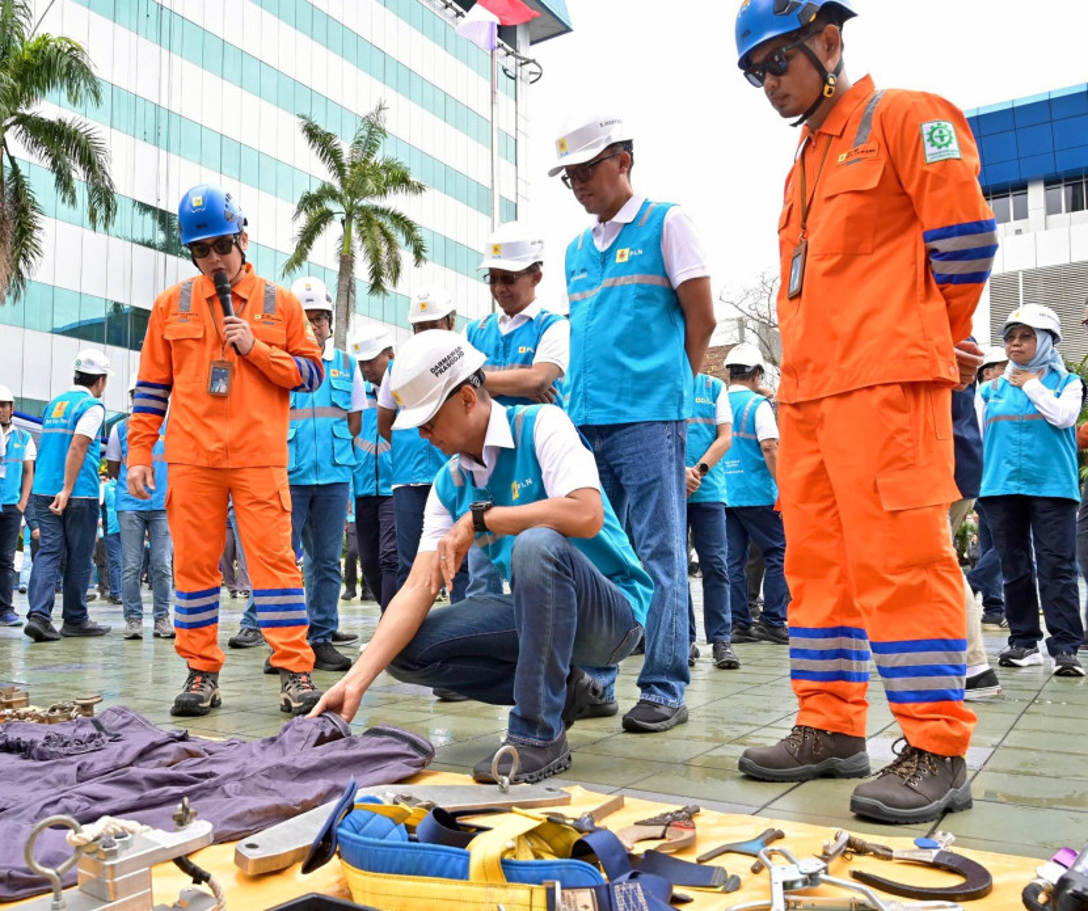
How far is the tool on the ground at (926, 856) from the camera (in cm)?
231.6
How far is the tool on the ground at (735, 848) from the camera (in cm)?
245.9
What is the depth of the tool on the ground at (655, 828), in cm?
257.6
